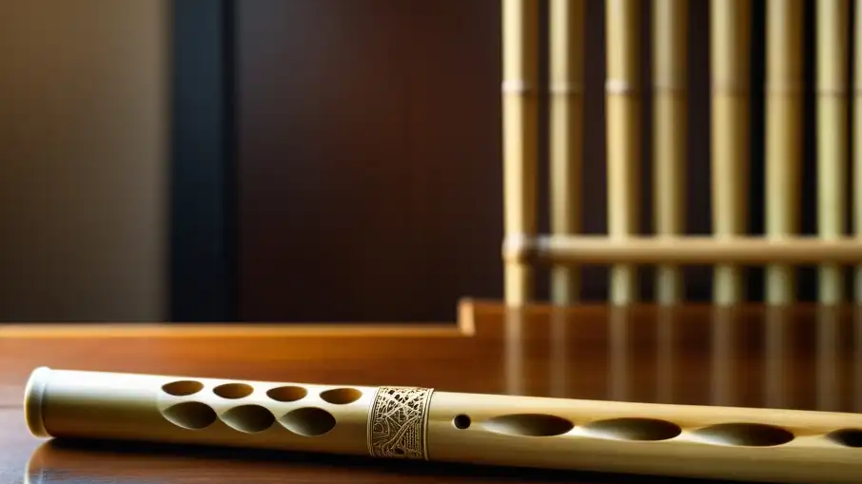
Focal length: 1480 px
Query: What is the direct line distance between the carved decorative band at (400, 422) and the bamboo flute at (488, 429) in inches? Leave out the unit.
Result: 1.5
Query: how wide the carved decorative band is in inches? Leave out the unit.
Result: 1.0
Query: What's the z-distance of the carved decorative band from the camera in inches? Leave out the unit.
Result: 25.1
